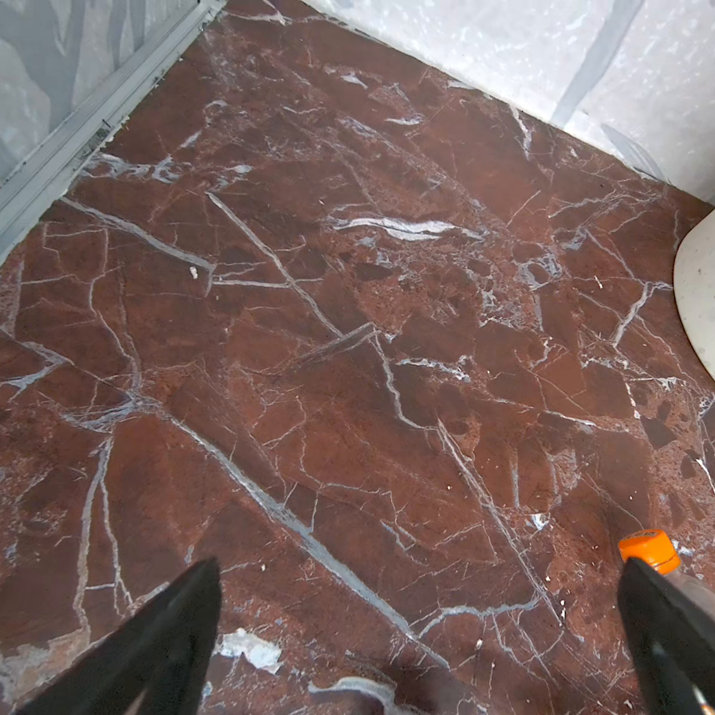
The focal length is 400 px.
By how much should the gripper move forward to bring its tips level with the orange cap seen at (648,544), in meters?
Roughly 0.106 m ahead of the tips.
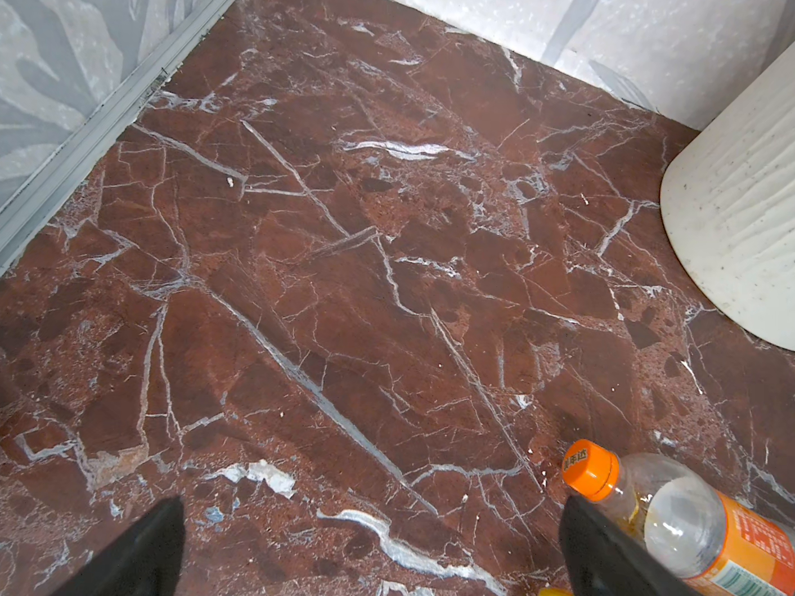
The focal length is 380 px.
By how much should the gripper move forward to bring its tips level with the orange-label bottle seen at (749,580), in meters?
Roughly 0.058 m ahead of the tips.
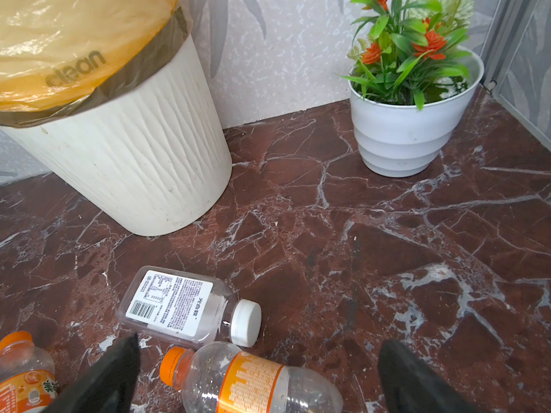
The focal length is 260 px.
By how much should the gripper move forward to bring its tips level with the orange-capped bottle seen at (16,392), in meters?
Roughly 0.087 m ahead of the tips.
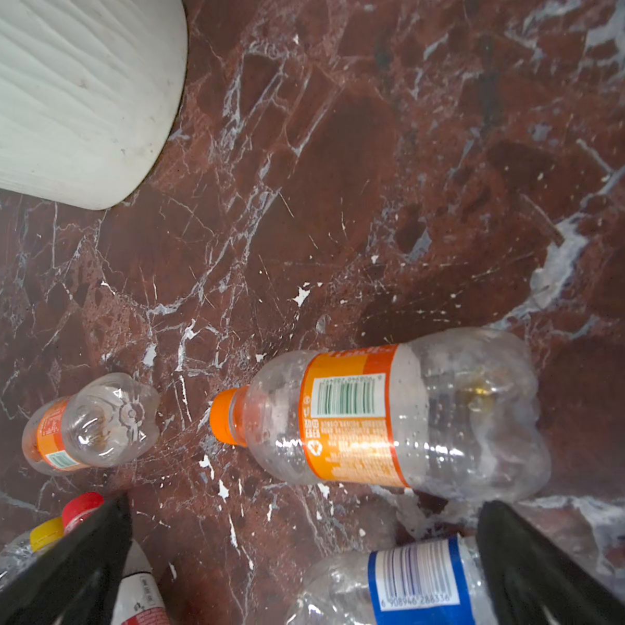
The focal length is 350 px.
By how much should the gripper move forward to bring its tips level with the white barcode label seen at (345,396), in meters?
Roughly 0.054 m ahead of the tips.
